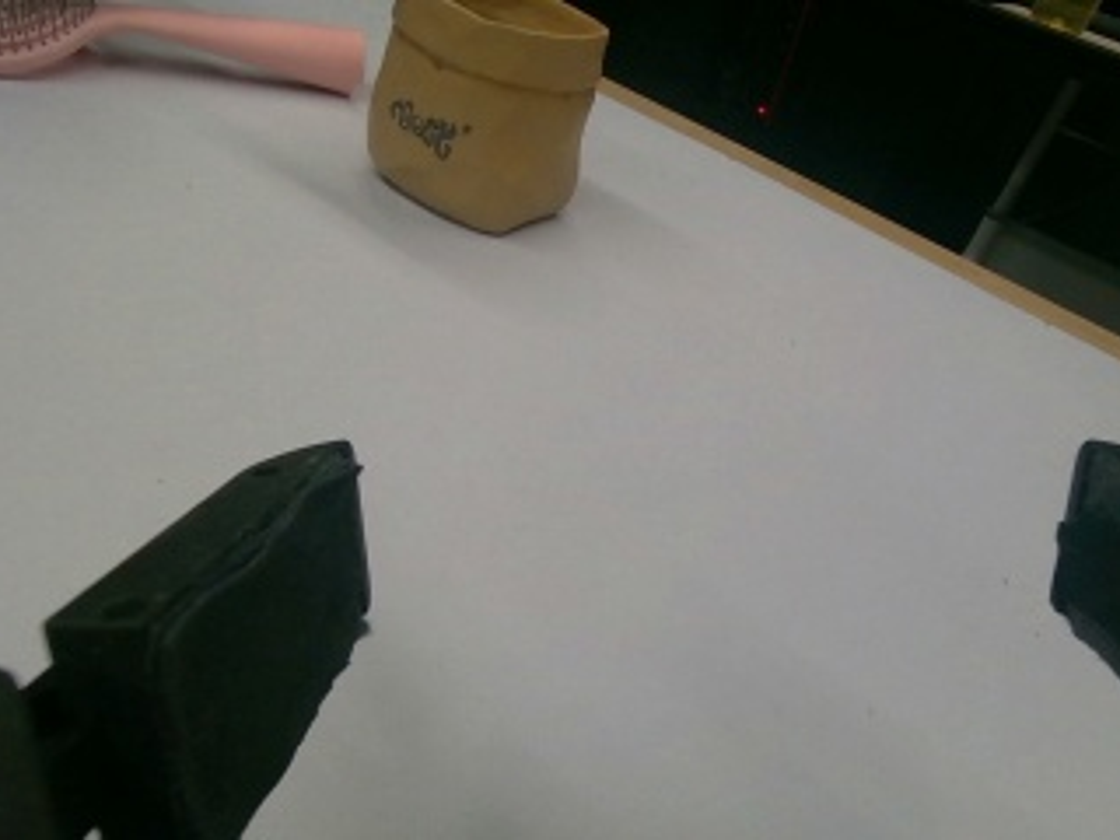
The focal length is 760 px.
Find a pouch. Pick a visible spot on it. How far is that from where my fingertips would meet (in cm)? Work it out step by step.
Where the fingertips would meet: at (706, 464), depth ≈ 11.2 cm
Pouch: at (481, 110), depth ≈ 26.8 cm
Ahead = object depth − fingertip depth = 26.8 − 11.2 = 15.6 cm
Right of the fingertips ≈ -6.7 cm
Down from the fingertips ≈ -11.6 cm
Straight-line distance = √(ahead² + right² + down²) = √(15.6² + (-6.7)² + (-11.6)²) = 20.6 cm
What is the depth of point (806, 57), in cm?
181.7
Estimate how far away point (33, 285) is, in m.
0.206
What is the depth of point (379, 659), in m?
0.149
